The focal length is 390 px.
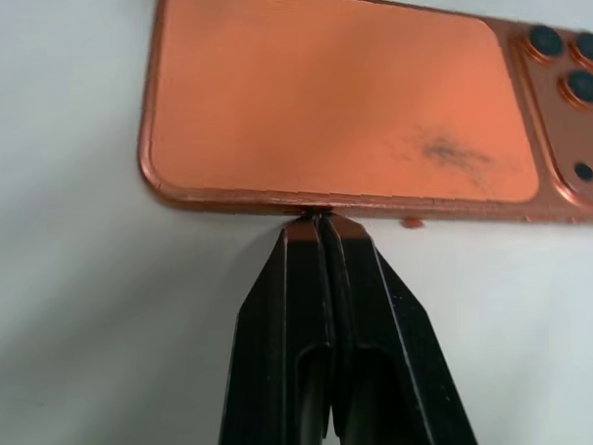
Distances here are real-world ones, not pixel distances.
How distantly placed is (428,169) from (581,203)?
4.9 centimetres

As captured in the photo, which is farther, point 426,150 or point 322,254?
point 426,150

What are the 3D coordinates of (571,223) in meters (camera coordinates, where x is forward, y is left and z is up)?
(0.126, -0.089, 0.000)

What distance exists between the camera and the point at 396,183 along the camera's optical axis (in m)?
0.101

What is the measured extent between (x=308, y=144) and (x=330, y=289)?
4.5 centimetres

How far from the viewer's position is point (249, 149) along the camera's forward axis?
0.316 ft

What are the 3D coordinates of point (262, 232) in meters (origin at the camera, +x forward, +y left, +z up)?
(0.097, 0.009, -0.002)

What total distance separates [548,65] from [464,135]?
44 mm

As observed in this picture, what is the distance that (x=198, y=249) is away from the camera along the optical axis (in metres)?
0.098

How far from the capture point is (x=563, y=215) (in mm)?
112

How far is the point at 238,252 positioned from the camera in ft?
0.317

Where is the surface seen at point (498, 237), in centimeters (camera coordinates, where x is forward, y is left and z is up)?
(11.6, -6.0, -0.4)

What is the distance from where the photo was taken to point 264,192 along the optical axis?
94 mm

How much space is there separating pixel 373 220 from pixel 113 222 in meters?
0.070

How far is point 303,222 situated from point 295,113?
0.034m

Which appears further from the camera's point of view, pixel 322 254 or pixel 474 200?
pixel 474 200

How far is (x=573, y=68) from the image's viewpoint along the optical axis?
126 mm

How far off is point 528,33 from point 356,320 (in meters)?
0.120

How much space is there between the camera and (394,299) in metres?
0.065

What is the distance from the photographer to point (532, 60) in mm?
124
